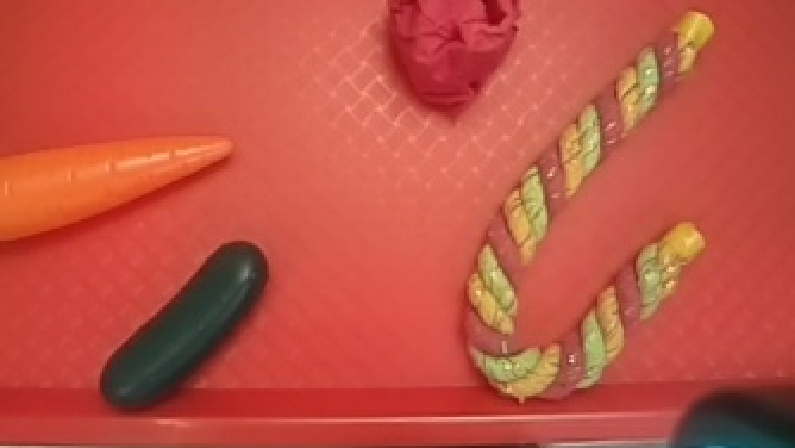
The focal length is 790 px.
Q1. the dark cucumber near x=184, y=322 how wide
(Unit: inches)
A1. Just about 0.9 inches.

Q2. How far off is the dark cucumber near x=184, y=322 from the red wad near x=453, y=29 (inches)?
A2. Roughly 5.2 inches.

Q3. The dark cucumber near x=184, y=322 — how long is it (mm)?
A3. I make the dark cucumber near x=184, y=322 about 72 millimetres.

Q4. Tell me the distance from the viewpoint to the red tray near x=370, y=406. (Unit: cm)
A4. 27.0 centimetres or so.

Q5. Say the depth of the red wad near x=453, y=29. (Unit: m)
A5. About 0.264 metres from the camera.

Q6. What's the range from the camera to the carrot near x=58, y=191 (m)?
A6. Its depth is about 0.268 metres.

